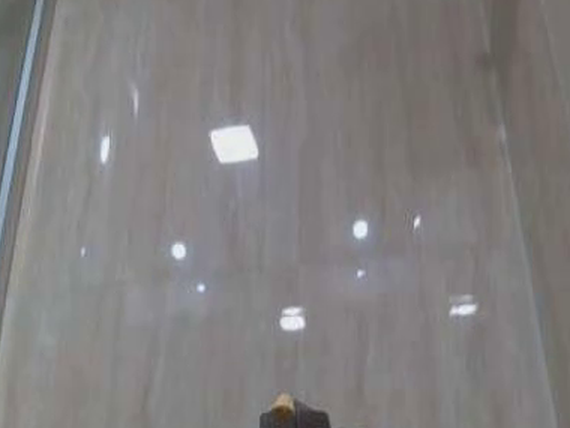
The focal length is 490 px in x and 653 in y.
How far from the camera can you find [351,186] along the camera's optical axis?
0.984 m

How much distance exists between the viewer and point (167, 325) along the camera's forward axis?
3.074 ft

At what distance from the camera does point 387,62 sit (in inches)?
42.81

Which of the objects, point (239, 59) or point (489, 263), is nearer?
point (489, 263)

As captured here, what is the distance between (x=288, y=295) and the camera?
91.8 cm

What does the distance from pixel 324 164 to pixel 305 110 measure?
11.7cm

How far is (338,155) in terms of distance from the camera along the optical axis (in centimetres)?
101.6

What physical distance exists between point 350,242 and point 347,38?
38.6 centimetres

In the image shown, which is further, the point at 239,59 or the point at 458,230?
the point at 239,59

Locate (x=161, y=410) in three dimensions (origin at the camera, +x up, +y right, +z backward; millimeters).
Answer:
(-273, -230, -873)

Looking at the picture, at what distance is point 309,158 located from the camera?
102.6cm

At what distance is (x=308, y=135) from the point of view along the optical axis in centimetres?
104.8

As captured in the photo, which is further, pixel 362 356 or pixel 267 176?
pixel 267 176

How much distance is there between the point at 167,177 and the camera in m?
1.068

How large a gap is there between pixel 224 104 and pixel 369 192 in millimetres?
373

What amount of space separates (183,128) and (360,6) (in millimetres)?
458

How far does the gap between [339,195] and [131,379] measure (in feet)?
1.602

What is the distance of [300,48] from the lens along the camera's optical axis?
1.141 m

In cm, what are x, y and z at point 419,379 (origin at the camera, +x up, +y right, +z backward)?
(-21.4, 23.2, -82.5)

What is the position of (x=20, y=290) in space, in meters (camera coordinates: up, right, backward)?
(-0.125, -0.579, -1.035)

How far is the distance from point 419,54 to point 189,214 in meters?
0.557
